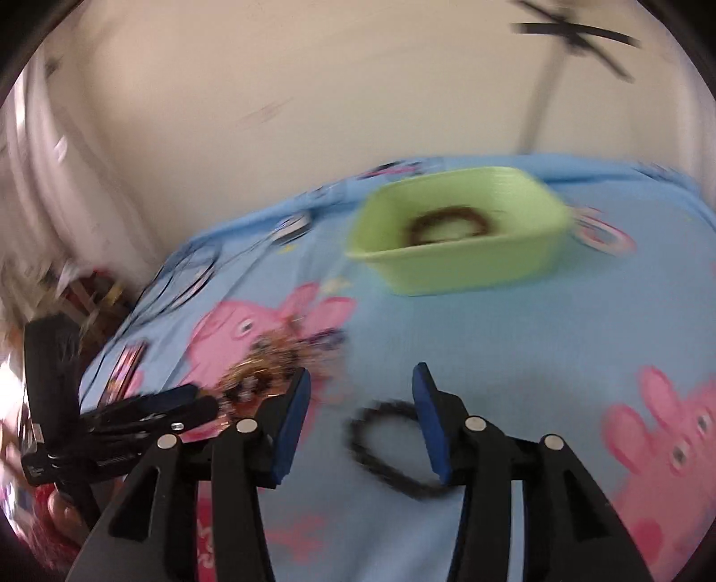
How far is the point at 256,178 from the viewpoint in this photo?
466mm

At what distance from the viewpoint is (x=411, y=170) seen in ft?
1.177

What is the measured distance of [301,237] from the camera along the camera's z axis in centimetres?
40.0

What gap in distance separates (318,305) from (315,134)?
1.017 ft

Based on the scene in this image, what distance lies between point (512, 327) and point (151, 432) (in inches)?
9.35

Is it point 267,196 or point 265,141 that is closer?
point 265,141

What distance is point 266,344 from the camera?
0.780 ft

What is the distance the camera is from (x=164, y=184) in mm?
518

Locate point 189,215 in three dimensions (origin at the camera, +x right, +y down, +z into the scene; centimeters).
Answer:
(-43.0, -22.8, 57.2)

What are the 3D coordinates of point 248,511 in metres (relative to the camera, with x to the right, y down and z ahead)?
(-0.024, 0.045, 0.044)

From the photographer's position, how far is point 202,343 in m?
0.281

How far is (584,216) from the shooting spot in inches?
8.59

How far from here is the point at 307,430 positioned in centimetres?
16.0

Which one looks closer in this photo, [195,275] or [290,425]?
[290,425]

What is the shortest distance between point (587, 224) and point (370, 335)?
258 millimetres

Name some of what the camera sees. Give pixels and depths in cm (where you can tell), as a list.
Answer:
- green tray (447, 273): 18.6 cm
- dark bracelet (447, 221)

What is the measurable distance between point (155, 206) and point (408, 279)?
2.493ft

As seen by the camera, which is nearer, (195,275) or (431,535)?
(431,535)
